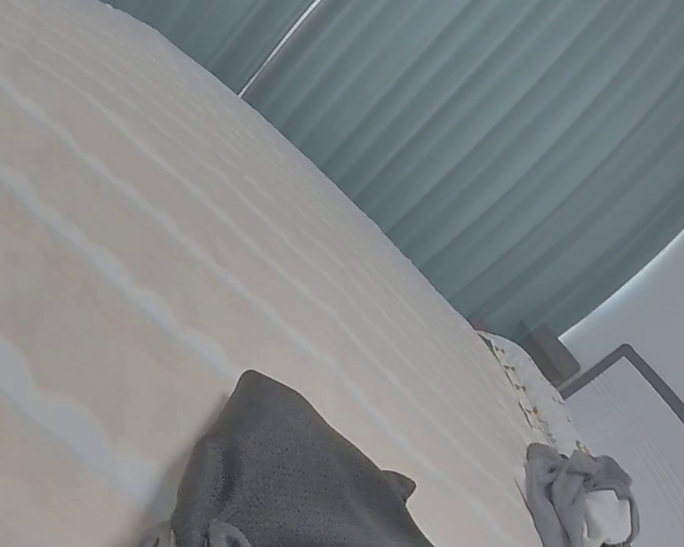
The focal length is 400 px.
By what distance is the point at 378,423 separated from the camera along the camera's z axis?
0.27 m

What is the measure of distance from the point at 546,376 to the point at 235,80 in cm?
170.0

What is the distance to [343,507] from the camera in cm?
14.0

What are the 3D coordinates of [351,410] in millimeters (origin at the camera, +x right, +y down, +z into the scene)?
(9, 84, 248)

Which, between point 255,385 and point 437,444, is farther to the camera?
point 437,444

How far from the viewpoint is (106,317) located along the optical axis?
133mm

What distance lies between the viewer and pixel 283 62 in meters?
1.44

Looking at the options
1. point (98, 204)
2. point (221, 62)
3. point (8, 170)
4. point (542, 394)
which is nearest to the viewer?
point (8, 170)

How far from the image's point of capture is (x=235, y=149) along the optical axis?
520 mm

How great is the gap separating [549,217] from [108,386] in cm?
186.7

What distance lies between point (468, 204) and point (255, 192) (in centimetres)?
139.2

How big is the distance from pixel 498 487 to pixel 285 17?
1.55 meters

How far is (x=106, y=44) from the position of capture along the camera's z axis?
45.9 cm

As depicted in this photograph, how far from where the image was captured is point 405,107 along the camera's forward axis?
1527 mm

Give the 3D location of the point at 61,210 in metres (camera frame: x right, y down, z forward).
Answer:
(-0.123, -0.033, 0.151)

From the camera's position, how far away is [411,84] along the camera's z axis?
1499 mm

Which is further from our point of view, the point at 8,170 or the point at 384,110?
the point at 384,110

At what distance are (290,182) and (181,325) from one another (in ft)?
1.65

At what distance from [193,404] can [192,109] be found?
0.48 m

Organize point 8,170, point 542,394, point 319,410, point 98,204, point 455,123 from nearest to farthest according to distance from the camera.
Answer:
point 8,170, point 98,204, point 319,410, point 542,394, point 455,123

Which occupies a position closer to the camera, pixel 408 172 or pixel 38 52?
pixel 38 52

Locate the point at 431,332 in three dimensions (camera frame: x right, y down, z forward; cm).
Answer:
(15.5, 9.7, 71.0)

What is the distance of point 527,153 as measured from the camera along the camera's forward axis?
5.261 ft
